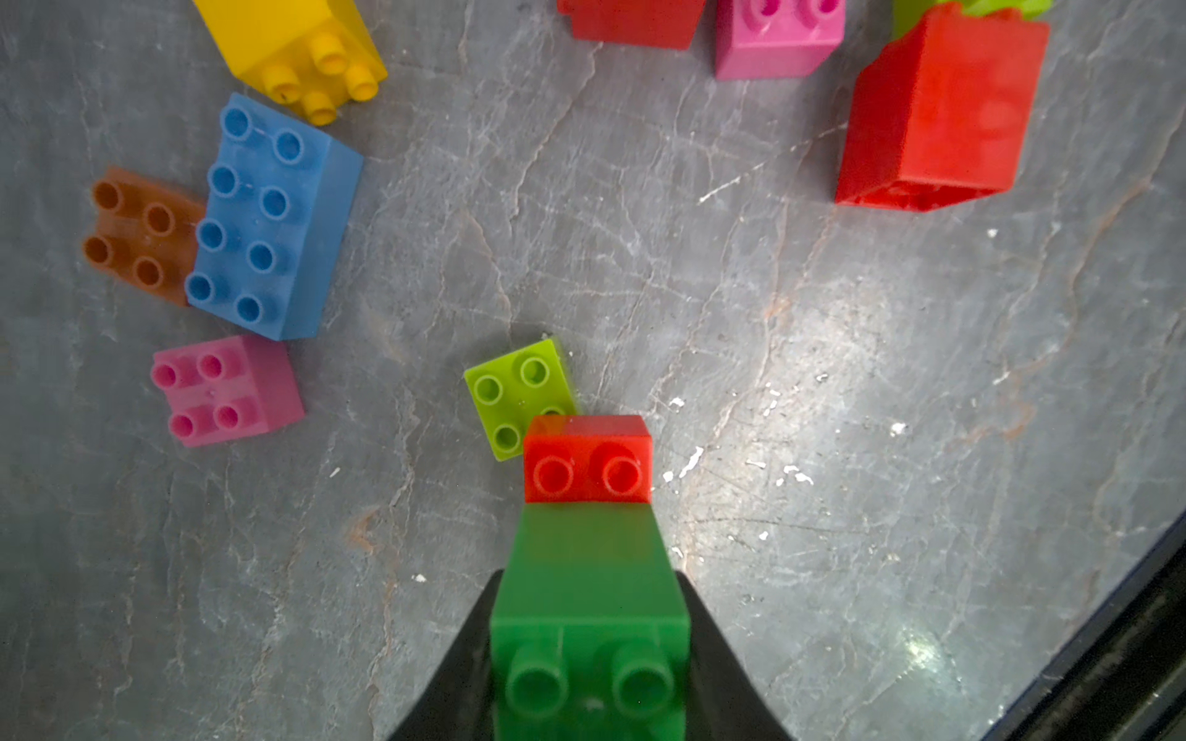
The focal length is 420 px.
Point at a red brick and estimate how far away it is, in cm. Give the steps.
Location: (586, 459)
Opposite edges: (524, 459), (651, 459)
Size in the image = 651 - 524 = 127 px
Physical size ≈ 3.1 cm
Depth = focal length · physical size / size in the image = 420 · 3.1 / 127 = 10.3 cm
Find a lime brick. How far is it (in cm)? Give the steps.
Location: (518, 390)
Opposite edges: (480, 417), (569, 383)
Size in the image = √((569 - 480)² + (417 - 383)²) = 95 px
Physical size ≈ 3.1 cm
Depth = focal length · physical size / size in the image = 420 · 3.1 / 95 = 13.7 cm
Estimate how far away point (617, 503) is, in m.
0.10
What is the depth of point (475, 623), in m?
0.08
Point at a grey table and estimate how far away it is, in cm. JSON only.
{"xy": [836, 449], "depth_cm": 16.0}
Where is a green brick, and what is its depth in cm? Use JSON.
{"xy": [586, 577], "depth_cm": 7.5}
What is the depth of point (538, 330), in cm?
15.4
